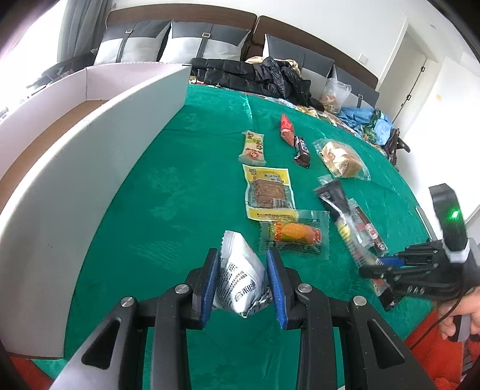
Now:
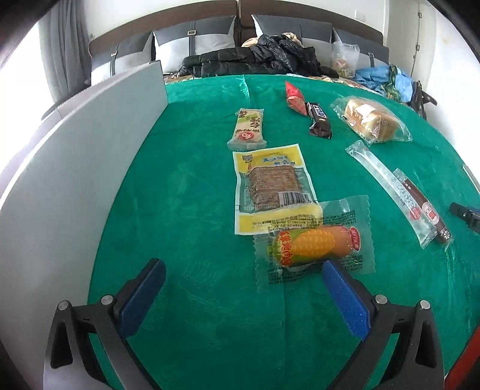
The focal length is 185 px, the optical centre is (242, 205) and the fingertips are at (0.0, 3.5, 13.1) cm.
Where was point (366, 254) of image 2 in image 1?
[324, 247]
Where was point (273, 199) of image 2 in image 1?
[269, 202]
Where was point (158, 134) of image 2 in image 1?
[174, 131]
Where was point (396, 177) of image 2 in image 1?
[350, 203]
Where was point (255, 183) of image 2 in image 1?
[259, 189]
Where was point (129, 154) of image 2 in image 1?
[146, 141]
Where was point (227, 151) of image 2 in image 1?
[237, 162]
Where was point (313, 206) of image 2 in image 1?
[293, 211]
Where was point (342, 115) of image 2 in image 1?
[320, 152]
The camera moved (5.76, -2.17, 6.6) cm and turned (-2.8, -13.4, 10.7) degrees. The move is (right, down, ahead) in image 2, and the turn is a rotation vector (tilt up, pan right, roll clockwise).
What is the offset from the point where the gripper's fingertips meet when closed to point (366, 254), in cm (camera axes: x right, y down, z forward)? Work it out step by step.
Same point in image 1: (324, 247)
Lens distortion: too large to triangulate
Depth ≈ 11.8 cm
Right of the camera ≈ 9.8 cm
Down from the camera ≈ 3.8 cm
Offset = (right, down, depth) − fingertips = (9.8, 3.8, 11.8) − (0.0, 3.5, 13.1) = (9.8, 0.3, -1.3) cm
Would the fingertips close on that exact spot? no
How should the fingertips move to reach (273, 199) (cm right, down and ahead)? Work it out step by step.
Same point in image 1: (269, 202)
Lens distortion: small
With the camera's turn undone = (269, 202) rotated by (2.8, 13.4, -10.7) degrees = (314, 183)
Shift in x = 314 − 273 = 41 px
Pixels from centre = 314 − 242 = 72 px
Depth = (focal length × move right − pixels from centre × move ahead) ÷ shift = (185 × 5.76 − 72 × 6.6) ÷ 41 = (1065.6 − 475.2) ÷ 41 = 590.4 ÷ 41 = 14.4 cm
Right of the camera = (x − centre x) × depth ÷ focal length = (273 − 242) × 14.4 ÷ 185 = 2.4 cm
Down from the camera = (y − centre y) × depth ÷ focal length = (199 − 205) × 14.4 ÷ 185 = -0.5 cm
Offset = (right, down, depth) − fingertips = (2.4, -0.5, 14.4) − (0.0, 3.5, 13.1) = (2.4, -4.0, 1.3) cm
Would the fingertips close on that exact spot? no
